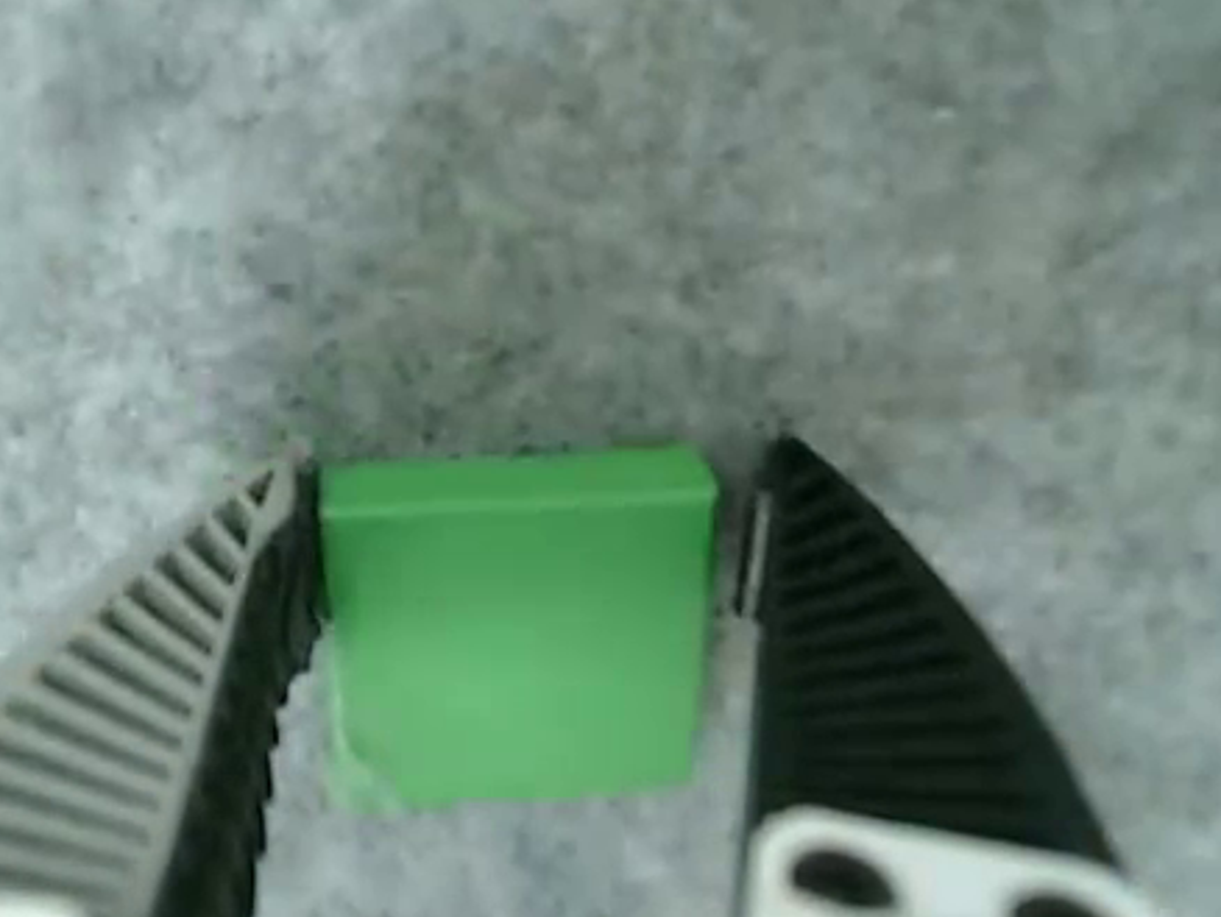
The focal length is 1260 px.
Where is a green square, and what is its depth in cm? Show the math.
Position in the image: (517, 600)
Edges: (333, 637), (706, 618)
Apparent size = sqrt((706 - 333)^2 + (637 - 618)^2) = 373 px
Real size ≈ 3.5 cm
Depth = focal length * real size / apparent size = 1260 * 3.5 / 373 = 11.8 cm
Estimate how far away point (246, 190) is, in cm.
10.6
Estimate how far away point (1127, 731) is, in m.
0.138
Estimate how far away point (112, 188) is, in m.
0.106
